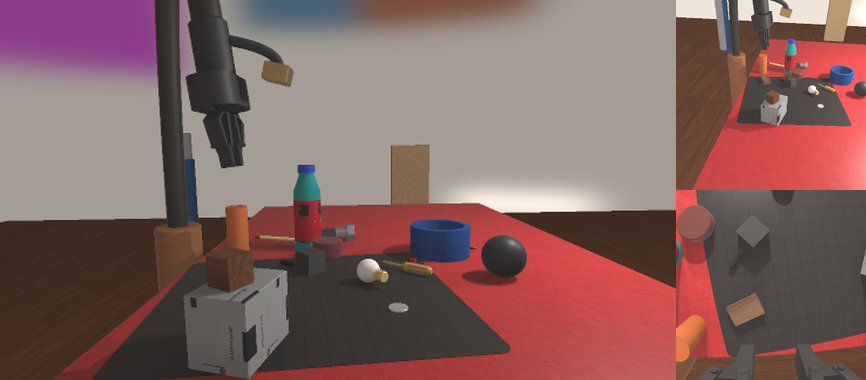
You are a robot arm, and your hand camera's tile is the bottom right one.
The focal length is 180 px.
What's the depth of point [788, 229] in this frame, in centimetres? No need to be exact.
26 cm
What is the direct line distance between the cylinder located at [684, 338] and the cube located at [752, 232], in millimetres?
152 mm
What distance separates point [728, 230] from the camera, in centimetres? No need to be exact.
25 cm
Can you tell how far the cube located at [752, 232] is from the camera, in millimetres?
224 mm
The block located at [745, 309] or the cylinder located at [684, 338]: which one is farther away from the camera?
the block
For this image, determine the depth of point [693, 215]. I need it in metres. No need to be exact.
0.22 m
